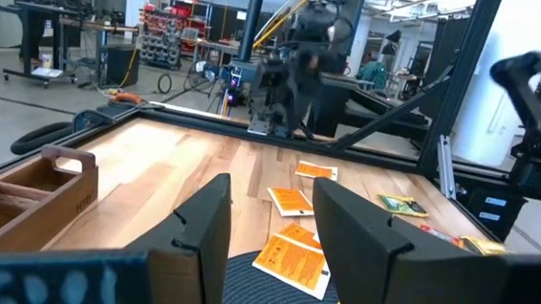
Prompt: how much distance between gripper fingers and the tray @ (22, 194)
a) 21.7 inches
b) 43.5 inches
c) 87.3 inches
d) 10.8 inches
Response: d

